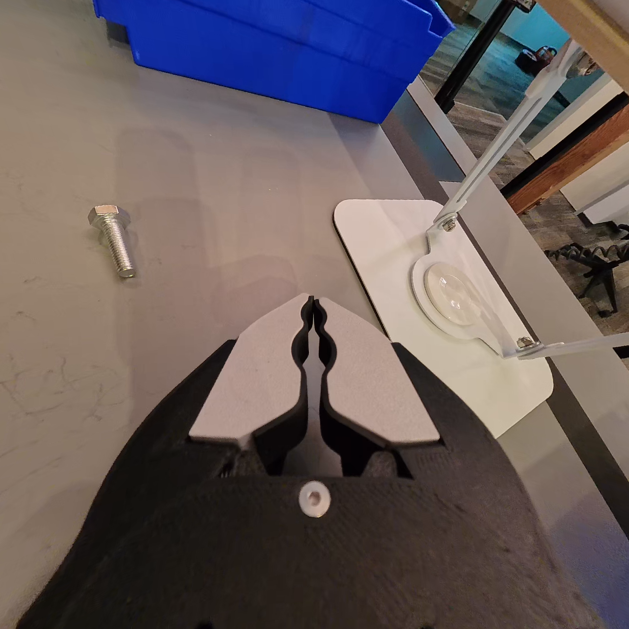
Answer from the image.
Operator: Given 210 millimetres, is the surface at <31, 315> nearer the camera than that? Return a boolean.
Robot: true
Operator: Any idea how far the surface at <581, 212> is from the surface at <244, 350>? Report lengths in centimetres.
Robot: In the real scene, the surface at <581, 212> and the surface at <244, 350> are separated by 407.4 centimetres, point to point.
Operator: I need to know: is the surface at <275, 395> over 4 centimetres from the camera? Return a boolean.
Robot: true
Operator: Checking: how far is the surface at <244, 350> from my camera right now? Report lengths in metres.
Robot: From where the picture was taken, the surface at <244, 350> is about 0.092 metres away.
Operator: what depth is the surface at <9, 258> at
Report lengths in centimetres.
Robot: Measured from the camera, the surface at <9, 258> is 13.1 centimetres away.
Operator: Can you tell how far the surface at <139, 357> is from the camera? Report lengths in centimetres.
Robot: The surface at <139, 357> is at a depth of 13.4 centimetres.
